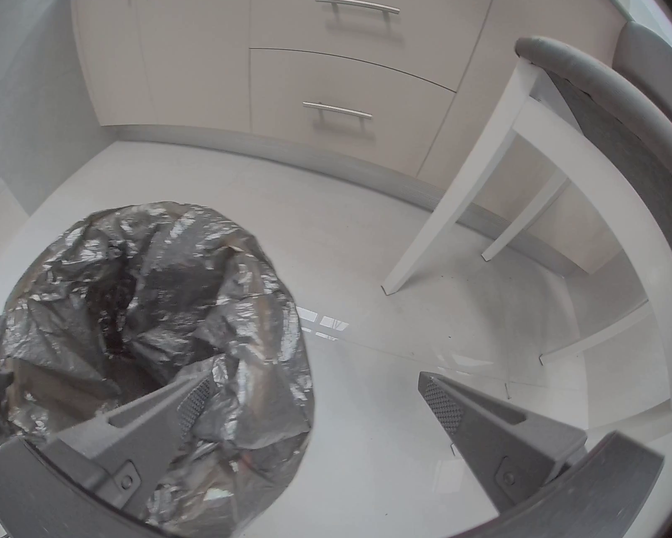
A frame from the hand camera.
Q1. Which is closer: the spot at pixel <357, 419>, the spot at pixel <430, 281>?
A1. the spot at pixel <357, 419>

Q2. Which is closer: the spot at pixel <361, 361>, the spot at pixel <413, 124>?
A2. the spot at pixel <361, 361>

Q3. Which is closer: the spot at pixel <342, 401>, the spot at pixel <256, 229>?
A3. the spot at pixel <342, 401>

